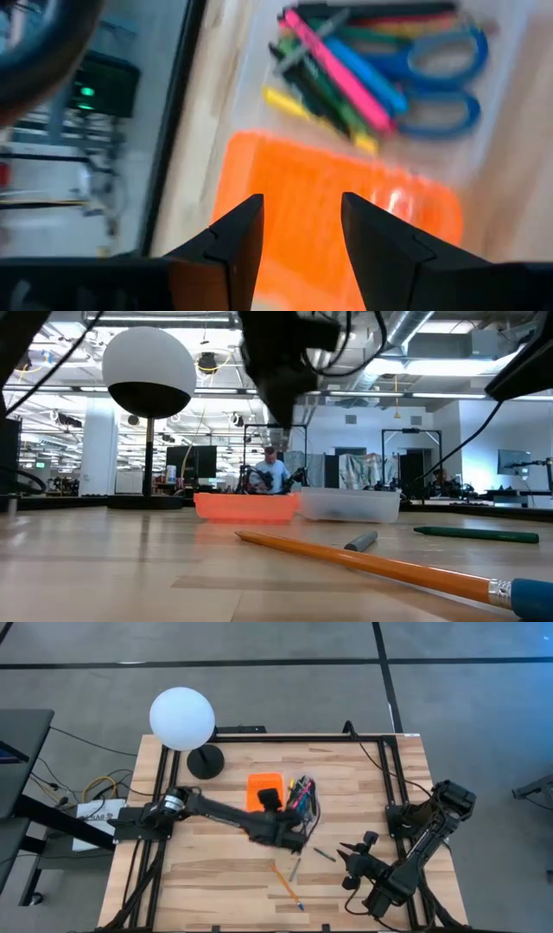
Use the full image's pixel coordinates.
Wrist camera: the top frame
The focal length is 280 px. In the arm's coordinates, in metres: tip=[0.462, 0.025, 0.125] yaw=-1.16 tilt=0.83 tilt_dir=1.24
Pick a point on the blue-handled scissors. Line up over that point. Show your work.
Blue-handled scissors: at (436, 78)
Where the gripper would land: (399, 207)
Offset right in the picture ~ 0.036 m
Offset up in the picture ~ 0.085 m
Picture right, in the arm's axes = (cos(yaw), sin(yaw)) = (cos(-1.16), sin(-1.16)) = (0.399, -0.917)
Picture up, in the arm's axes = (-sin(yaw), cos(yaw)) = (0.917, 0.399)
Move = offset right * picture right + offset up * picture up = 0.036 * (0.399, -0.917) + 0.085 * (0.917, 0.399) = (0.092, 0.001) m
Goal = tip + move = (0.462, 0.025) + (0.092, 0.001) = (0.554, 0.026) m
Length of the move = sqrt(0.092**2 + 0.001**2) = 0.092 m
Lined up before the move (within 0.02 m)? 0.092 >= 0.02, so no
